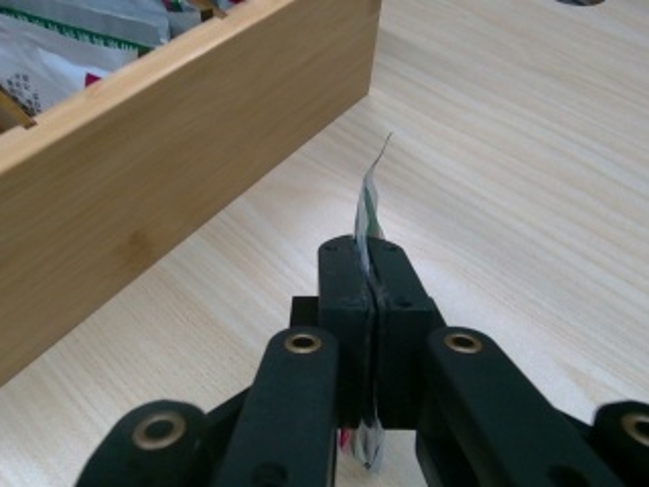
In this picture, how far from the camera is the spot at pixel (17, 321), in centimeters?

13.9

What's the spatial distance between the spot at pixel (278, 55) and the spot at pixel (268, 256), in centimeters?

7.8

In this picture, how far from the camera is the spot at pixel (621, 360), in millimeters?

165

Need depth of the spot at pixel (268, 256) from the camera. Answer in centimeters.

18.3

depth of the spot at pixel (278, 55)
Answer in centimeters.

16.4

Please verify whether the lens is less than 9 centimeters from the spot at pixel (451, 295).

No.

